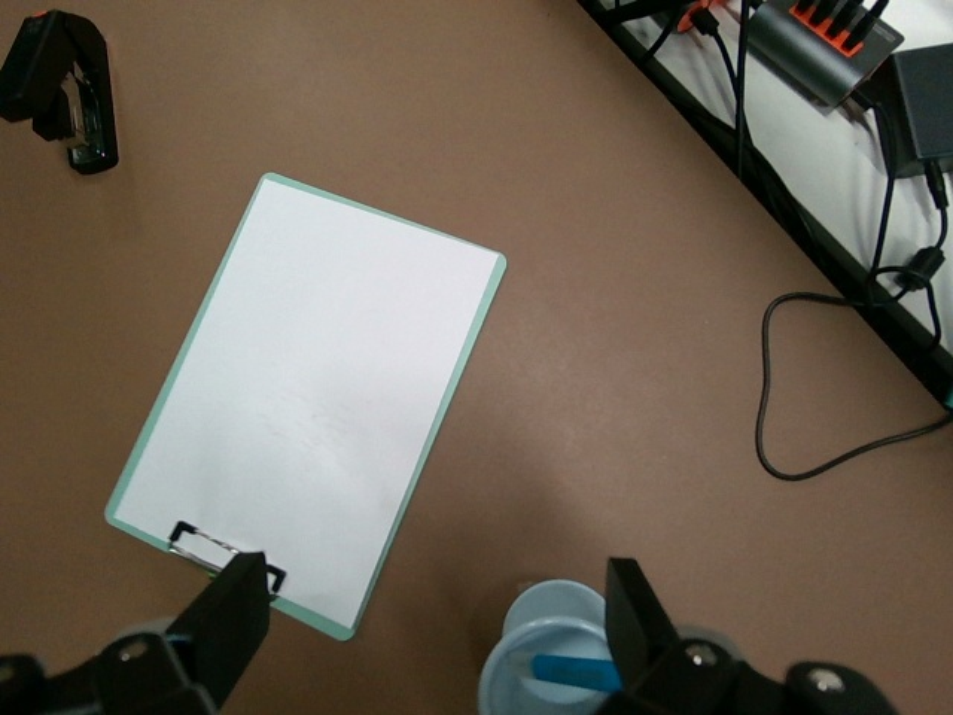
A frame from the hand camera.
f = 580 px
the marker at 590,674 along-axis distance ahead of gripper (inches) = 5.0
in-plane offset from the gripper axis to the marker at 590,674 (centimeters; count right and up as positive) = [7.1, -12.4]
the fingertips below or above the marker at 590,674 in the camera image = above
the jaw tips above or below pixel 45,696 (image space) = above
